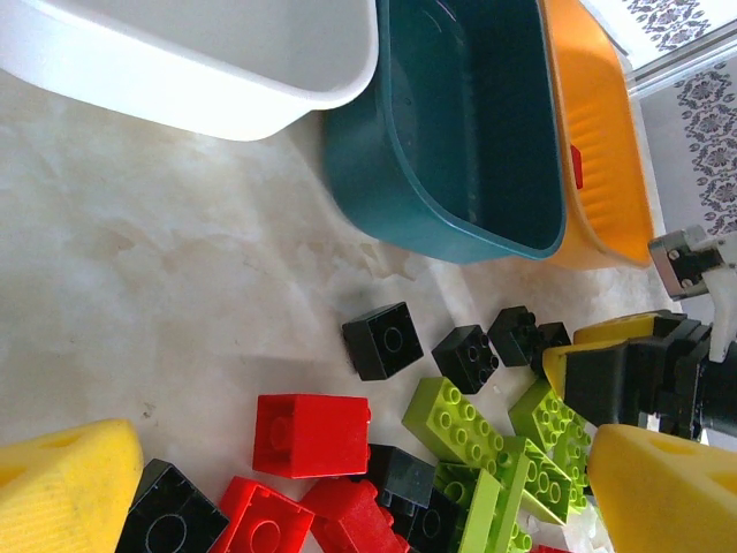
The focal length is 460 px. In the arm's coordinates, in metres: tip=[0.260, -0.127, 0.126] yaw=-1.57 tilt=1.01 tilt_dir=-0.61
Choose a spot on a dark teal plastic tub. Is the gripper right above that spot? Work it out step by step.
Dark teal plastic tub: pixel (443, 156)
Going straight down, the gripper lands at: (167, 435)
Offset right in the picture ~ 0.168 m
Offset up in the picture ~ 0.192 m
Picture right, in the arm's axes = (cos(yaw), sin(yaw)) = (cos(-1.57), sin(-1.57)) = (0.001, -1.000)
Picture up, in the arm's axes = (-sin(yaw), cos(yaw)) = (1.000, 0.001)
Move = offset right * picture right + offset up * picture up = 0.168 * (0.001, -1.000) + 0.192 * (1.000, 0.001) = (0.192, -0.168) m
New position = tip + move = (0.260, -0.127) + (0.192, -0.168) = (0.452, -0.295) m
Distance to move = sqrt(0.192**2 + (-0.168)**2) = 0.255 m
Lined up (within 0.02 m)? 0.255 >= 0.02, so no
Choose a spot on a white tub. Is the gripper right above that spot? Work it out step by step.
White tub: pixel (232, 69)
Going straight down, the gripper lands at: (167, 435)
Offset right in the picture ~ -0.019 m (as if seen from straight overhead; perspective puts the point's pixel right of the landing spot)
Offset up in the picture ~ 0.116 m
Picture right, in the arm's axes = (cos(yaw), sin(yaw)) = (cos(-1.57), sin(-1.57)) = (0.001, -1.000)
Picture up, in the arm's axes = (-sin(yaw), cos(yaw)) = (1.000, 0.001)
Move = offset right * picture right + offset up * picture up = -0.019 * (0.001, -1.000) + 0.116 * (1.000, 0.001) = (0.116, 0.019) m
New position = tip + move = (0.260, -0.127) + (0.116, 0.019) = (0.376, -0.108) m
Distance to move = sqrt(0.116**2 + 0.019**2) = 0.118 m
Lined up (within 0.02 m)? 0.118 >= 0.02, so no
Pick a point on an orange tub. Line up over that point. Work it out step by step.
Orange tub: pixel (610, 221)
Going straight down, the gripper lands at: (167, 435)
Offset right in the picture ~ 0.383 m
Offset up in the picture ~ 0.195 m
Picture right, in the arm's axes = (cos(yaw), sin(yaw)) = (cos(-1.57), sin(-1.57)) = (0.001, -1.000)
Picture up, in the arm's axes = (-sin(yaw), cos(yaw)) = (1.000, 0.001)
Move = offset right * picture right + offset up * picture up = 0.383 * (0.001, -1.000) + 0.195 * (1.000, 0.001) = (0.195, -0.383) m
New position = tip + move = (0.260, -0.127) + (0.195, -0.383) = (0.455, -0.510) m
Distance to move = sqrt(0.195**2 + (-0.383)**2) = 0.430 m
Lined up before the move (within 0.02 m)? 0.430 >= 0.02, so no
